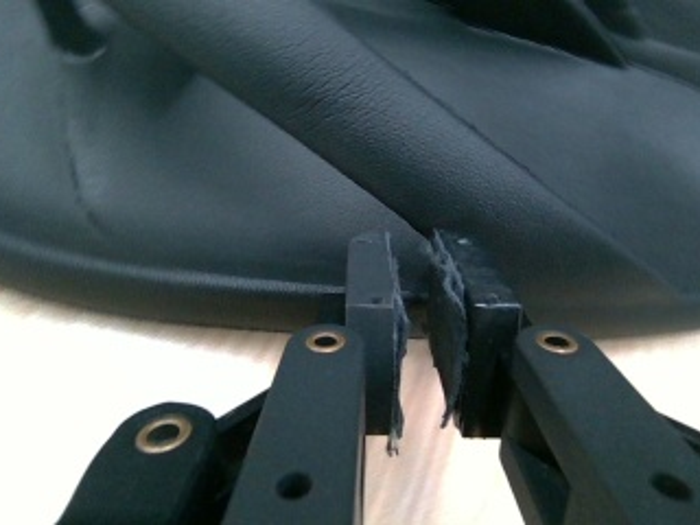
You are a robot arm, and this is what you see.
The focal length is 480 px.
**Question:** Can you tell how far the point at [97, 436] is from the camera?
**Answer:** 11.1 centimetres

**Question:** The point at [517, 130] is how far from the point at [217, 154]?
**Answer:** 10.5 centimetres

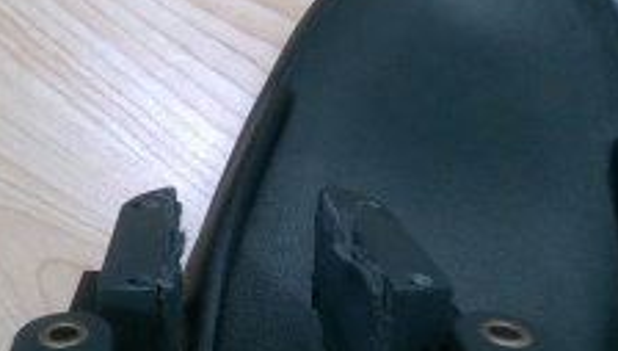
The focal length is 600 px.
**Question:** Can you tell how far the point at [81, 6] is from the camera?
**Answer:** 20.9 centimetres

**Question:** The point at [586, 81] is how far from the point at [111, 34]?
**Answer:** 14.4 centimetres

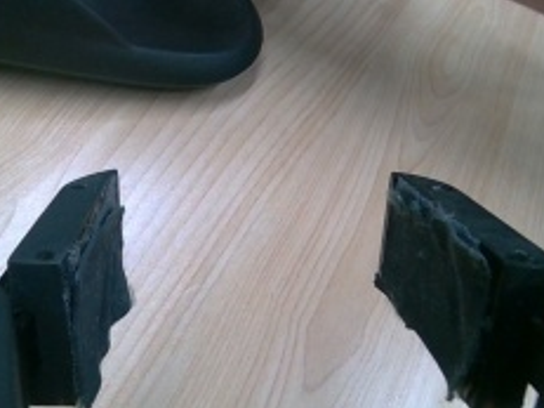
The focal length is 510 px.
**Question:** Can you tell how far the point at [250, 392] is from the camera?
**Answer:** 18.3 centimetres

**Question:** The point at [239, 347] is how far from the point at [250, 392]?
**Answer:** 1.6 centimetres

